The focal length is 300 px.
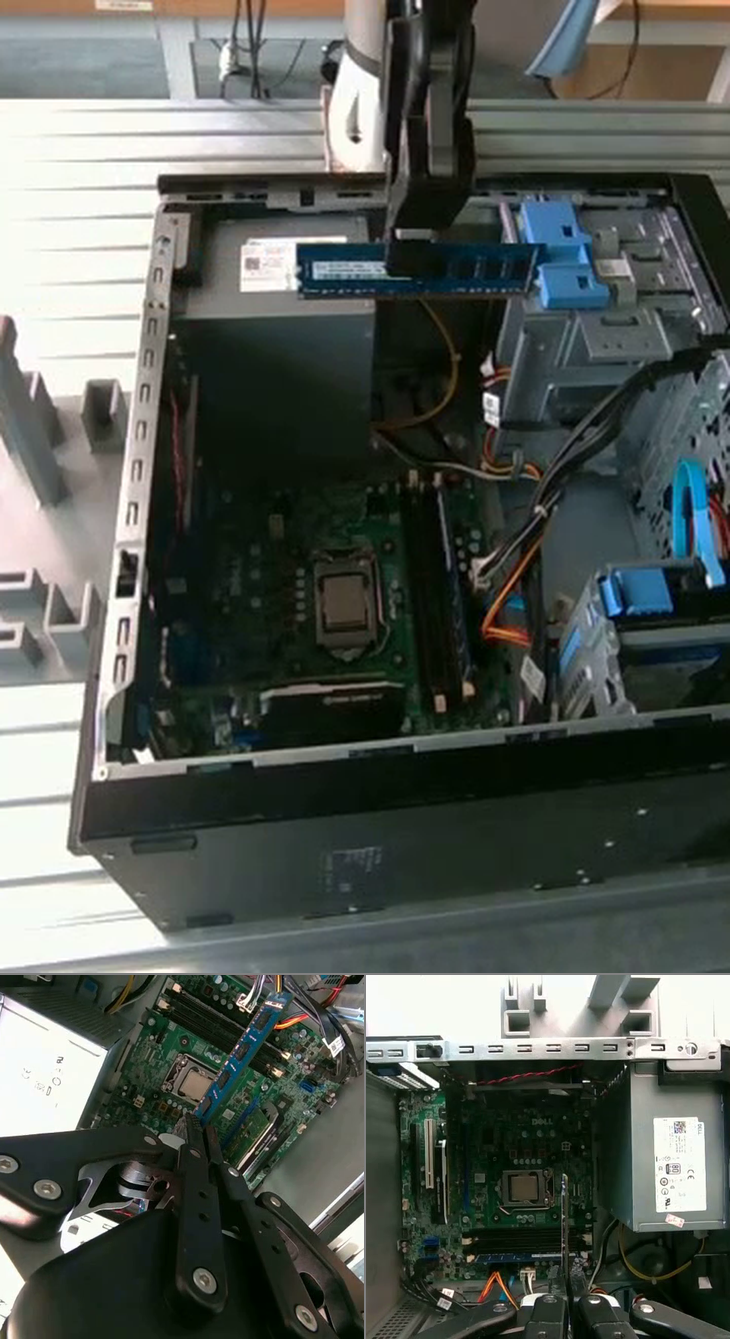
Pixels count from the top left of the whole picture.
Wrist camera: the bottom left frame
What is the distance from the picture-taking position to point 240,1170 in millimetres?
352

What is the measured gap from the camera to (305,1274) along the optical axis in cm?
10.4

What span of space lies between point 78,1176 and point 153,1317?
0.153ft

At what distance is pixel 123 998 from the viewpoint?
1.005 feet

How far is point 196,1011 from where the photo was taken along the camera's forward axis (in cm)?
32.1

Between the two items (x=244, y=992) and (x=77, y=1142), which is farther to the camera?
(x=244, y=992)

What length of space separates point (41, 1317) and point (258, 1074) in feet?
1.171

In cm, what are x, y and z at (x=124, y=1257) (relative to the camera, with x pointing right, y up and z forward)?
(-1.4, -2.4, 7.1)

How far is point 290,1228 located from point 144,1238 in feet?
0.194

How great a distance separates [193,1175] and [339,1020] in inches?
11.19

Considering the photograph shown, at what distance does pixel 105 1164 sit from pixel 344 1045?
0.923ft

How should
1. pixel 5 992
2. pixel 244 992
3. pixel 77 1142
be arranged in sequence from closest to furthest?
pixel 77 1142 → pixel 5 992 → pixel 244 992

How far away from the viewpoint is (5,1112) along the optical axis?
240mm

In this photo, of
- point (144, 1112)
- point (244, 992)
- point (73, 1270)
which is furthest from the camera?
point (144, 1112)

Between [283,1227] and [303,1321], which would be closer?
[303,1321]

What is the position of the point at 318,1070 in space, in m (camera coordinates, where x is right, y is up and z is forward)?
(0.162, 0.103, 0.359)

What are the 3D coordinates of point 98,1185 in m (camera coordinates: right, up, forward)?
(-0.029, -0.010, 0.103)

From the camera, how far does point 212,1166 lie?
0.133 m

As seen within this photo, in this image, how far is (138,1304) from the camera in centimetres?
6.2

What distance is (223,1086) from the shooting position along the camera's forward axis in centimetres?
16.5

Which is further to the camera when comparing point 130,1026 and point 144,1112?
point 144,1112

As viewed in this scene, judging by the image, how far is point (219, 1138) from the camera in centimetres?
40.9

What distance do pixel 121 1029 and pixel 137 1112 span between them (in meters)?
0.116
